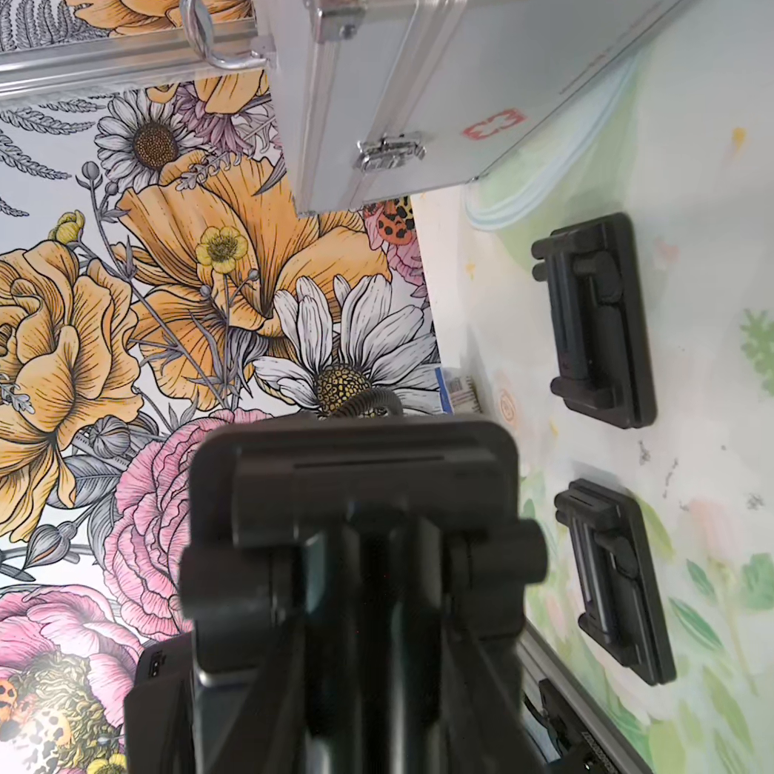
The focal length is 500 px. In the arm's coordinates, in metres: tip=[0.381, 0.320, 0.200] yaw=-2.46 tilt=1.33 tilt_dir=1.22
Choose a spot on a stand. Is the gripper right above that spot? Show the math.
Stand: at (351, 469)
Spot straight below the gripper: (375, 633)
Offset right in the picture ≈ -0.021 m
Offset up in the picture ≈ 0.023 m
Picture right, in the arm's axes = (cos(yaw), sin(yaw)) = (cos(-2.46), sin(-2.46)) = (-0.777, -0.630)
Picture up, in the arm's axes = (-sin(yaw), cos(yaw)) = (0.630, -0.777)
Move = offset right × picture right + offset up × picture up = -0.021 × (-0.777, -0.630) + 0.023 × (0.630, -0.777) = (0.031, -0.005) m
Goal = tip + move = (0.381, 0.320) + (0.031, -0.005) = (0.412, 0.315) m
Distance to move = √(0.031² + (-0.005)²) = 0.031 m
Lined up (within 0.02 m)? 0.031 ≥ 0.02, so no
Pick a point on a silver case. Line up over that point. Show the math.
Silver case: at (483, 40)
Spot straight below the gripper: (375, 633)
Offset right in the picture ≈ -0.170 m (measured in the arm's xy plane; from this camera angle, the point appears right of the landing spot)
Offset up in the picture ≈ 0.008 m
Picture right, in the arm's axes = (cos(yaw), sin(yaw)) = (cos(-2.46), sin(-2.46)) = (-0.777, -0.630)
Picture up, in the arm's axes = (-sin(yaw), cos(yaw)) = (0.630, -0.777)
Move = offset right × picture right + offset up × picture up = -0.170 × (-0.777, -0.630) + 0.008 × (0.630, -0.777) = (0.137, 0.101) m
Goal = tip + move = (0.381, 0.320) + (0.137, 0.101) = (0.518, 0.421) m
Distance to move = √(0.137² + 0.101²) = 0.170 m
Already lined up (within 0.02 m)? 0.170 ≥ 0.02, so no
